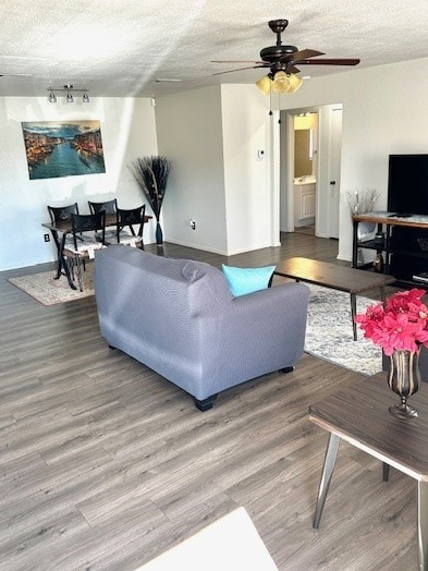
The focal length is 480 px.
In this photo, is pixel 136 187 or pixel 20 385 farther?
pixel 136 187

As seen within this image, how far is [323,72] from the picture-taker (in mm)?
5844

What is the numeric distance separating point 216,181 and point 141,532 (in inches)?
216

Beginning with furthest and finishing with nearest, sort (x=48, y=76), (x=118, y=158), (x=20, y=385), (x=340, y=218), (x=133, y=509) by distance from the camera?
1. (x=118, y=158)
2. (x=340, y=218)
3. (x=48, y=76)
4. (x=20, y=385)
5. (x=133, y=509)

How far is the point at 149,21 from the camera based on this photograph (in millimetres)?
2968

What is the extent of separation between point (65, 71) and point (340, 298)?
11.8ft

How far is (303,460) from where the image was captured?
256 centimetres

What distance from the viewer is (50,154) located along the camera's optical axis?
275 inches

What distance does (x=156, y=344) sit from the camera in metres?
3.27

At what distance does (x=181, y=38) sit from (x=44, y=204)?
4.36 m

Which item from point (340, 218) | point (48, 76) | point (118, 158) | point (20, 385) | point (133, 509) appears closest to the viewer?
point (133, 509)

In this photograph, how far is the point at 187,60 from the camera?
4409 mm

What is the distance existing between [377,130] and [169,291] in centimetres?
405

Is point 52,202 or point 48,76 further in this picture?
point 52,202

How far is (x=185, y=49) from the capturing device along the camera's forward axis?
12.8 feet

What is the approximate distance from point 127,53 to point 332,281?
2598 mm

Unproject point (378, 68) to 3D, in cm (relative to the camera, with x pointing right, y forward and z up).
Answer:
(191, 550, 253)

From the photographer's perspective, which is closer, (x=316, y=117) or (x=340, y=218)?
(x=340, y=218)

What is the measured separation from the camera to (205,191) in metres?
7.23

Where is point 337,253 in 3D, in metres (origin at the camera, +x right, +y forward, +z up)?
(1.77, 6.90, 0.47)

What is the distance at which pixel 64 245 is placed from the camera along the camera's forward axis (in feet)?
19.9

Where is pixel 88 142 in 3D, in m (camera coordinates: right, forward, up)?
(-1.95, 7.30, 2.23)

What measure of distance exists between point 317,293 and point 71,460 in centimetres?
331
